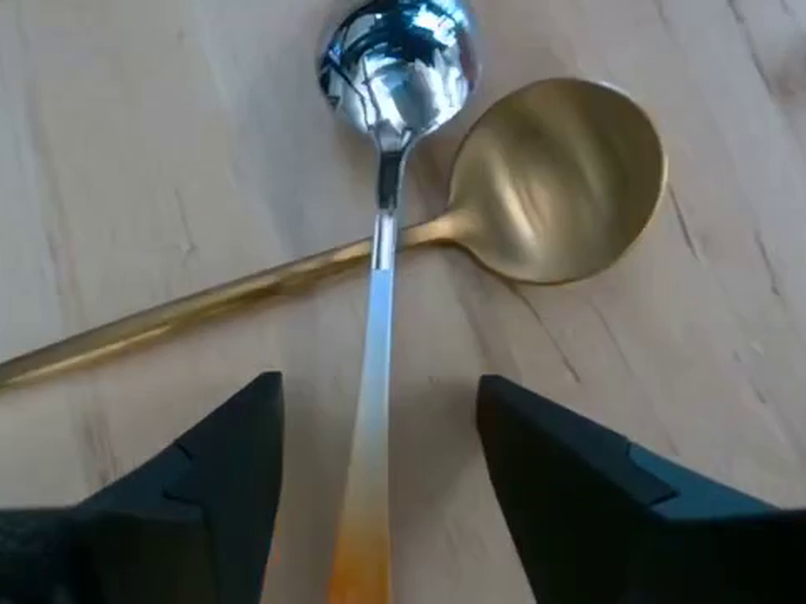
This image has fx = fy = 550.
Question: Quick check: fingertips to the handle at <93, 346>, along the approach axis, how far?
Answer: Projected onto the approach axis, the distance from the fingertips to the handle at <93, 346> comes to 12 mm.

Question: Figure out the three-component gripper-frame offset to the gold spoon at <560, 165>.
Answer: The three-part move needed to put the fingertips on the gold spoon at <560, 165> is 29 mm to the right, 44 mm up and 7 mm forward.

Question: What's the gripper-frame vertical offset between the gripper's line and the handle at <93, 346>?
Answer: To line the gripper up with the handle at <93, 346> in its own frame, it must move 5 mm up.

Question: teleop check: sideways distance from claw to the handle at <93, 346>?
Answer: I need to move sideways to line up with the handle at <93, 346>, and the move is 66 mm to the left.

